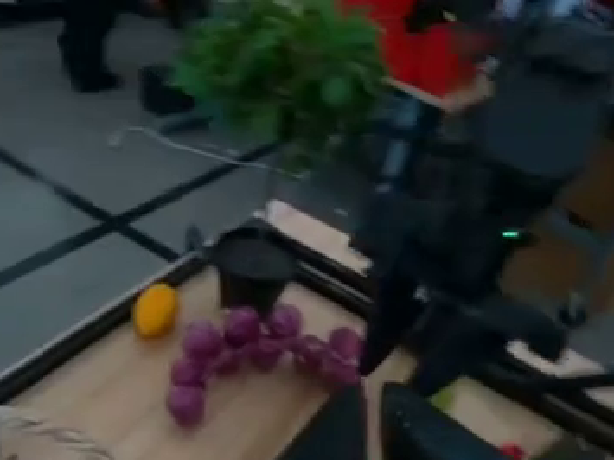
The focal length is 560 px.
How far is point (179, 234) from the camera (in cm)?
239.8
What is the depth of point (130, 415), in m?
0.649
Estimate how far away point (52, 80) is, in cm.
319.8
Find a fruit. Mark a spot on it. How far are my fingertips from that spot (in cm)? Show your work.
Where the fingertips would meet: at (375, 412), depth ≈ 11.0 cm
Fruit: at (156, 303), depth ≈ 73.8 cm
Ahead = object depth − fingertip depth = 73.8 − 11.0 = 62.8 cm
Right of the fingertips ≈ -23.0 cm
Down from the fingertips ≈ -3.4 cm
Straight-line distance = √(ahead² + right² + down²) = √(62.8² + (-23.0)² + (-3.4)²) = 67.0 cm
